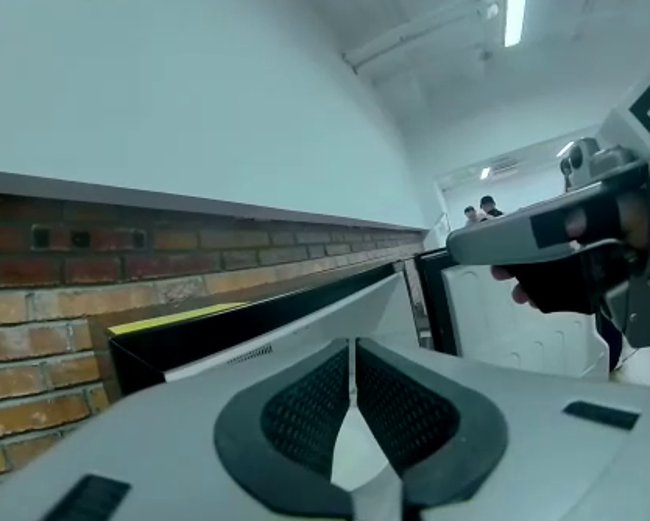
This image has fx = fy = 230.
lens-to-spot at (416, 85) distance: 2086 millimeters
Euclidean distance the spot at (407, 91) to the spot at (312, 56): 1830 millimeters
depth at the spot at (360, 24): 1308 millimeters
